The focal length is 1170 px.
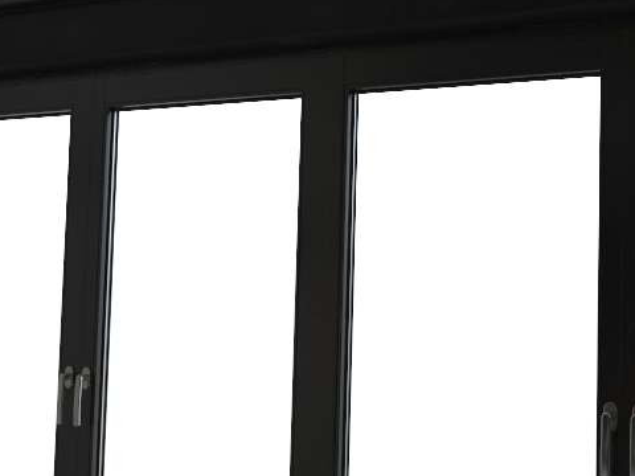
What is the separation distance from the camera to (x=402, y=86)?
11.8 feet

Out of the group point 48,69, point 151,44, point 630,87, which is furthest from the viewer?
point 48,69

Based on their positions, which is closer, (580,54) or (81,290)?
(580,54)

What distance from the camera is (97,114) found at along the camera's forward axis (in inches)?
168

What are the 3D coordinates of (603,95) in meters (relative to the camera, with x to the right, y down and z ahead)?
(0.80, -0.40, 3.23)

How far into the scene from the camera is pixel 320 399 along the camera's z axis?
3.67 m

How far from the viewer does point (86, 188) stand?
4.26m

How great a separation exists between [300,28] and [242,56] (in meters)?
0.28

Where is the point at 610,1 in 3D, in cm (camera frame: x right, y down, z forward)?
(80, -64, 312)

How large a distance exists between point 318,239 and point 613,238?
0.97 m

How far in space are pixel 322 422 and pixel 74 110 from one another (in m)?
1.52

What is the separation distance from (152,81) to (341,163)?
2.78 feet

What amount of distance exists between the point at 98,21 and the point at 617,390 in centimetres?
226

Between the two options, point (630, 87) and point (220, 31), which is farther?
point (220, 31)

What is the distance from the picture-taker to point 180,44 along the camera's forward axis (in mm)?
4013

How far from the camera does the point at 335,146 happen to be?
3.70m

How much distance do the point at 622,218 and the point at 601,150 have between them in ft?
0.67

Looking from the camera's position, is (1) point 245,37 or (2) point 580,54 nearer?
(2) point 580,54

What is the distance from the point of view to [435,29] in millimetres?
3494

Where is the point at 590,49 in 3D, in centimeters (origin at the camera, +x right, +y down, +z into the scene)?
(77, -53, 325)

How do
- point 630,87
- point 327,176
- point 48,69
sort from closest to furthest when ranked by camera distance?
1. point 630,87
2. point 327,176
3. point 48,69

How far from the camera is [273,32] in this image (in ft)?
12.5

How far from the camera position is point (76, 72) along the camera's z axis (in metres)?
4.34
